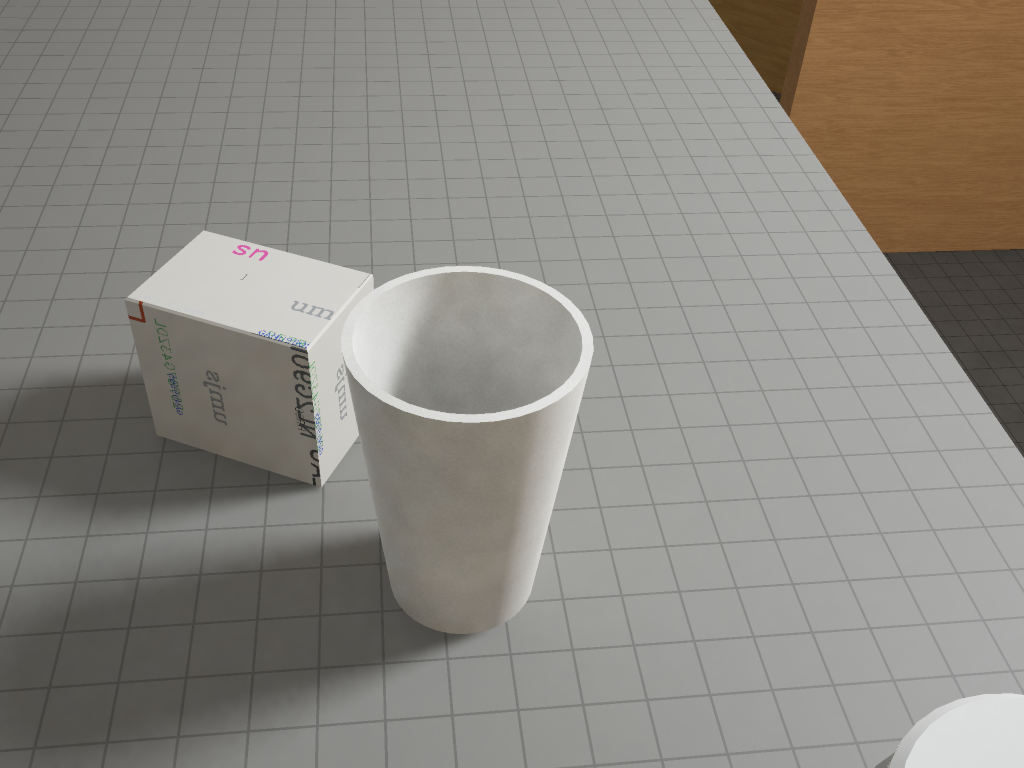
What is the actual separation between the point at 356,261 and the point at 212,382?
0.141 metres

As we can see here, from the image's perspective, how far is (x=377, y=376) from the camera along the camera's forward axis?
0.307 m

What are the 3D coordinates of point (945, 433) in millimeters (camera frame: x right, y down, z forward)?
(173, 20, 416)

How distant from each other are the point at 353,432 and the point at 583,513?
0.092m

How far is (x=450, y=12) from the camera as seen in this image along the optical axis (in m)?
0.724

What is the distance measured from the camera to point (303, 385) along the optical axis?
34.6cm

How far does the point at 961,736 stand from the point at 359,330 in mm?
180

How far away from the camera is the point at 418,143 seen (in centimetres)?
57.8

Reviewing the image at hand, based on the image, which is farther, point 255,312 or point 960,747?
point 255,312

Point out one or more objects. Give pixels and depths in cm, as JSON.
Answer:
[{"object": "cup", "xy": [464, 468], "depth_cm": 27.1}]

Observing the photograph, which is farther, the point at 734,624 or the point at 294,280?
the point at 294,280

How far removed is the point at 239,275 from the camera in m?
0.364

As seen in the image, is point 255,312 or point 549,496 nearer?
point 549,496

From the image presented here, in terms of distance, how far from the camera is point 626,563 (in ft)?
1.172

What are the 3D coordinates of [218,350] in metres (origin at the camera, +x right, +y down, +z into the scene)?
(-0.099, -0.011, 0.350)

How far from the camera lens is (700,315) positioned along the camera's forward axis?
1.536 feet

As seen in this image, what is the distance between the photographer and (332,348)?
1.158 ft

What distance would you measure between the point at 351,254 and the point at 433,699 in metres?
0.242
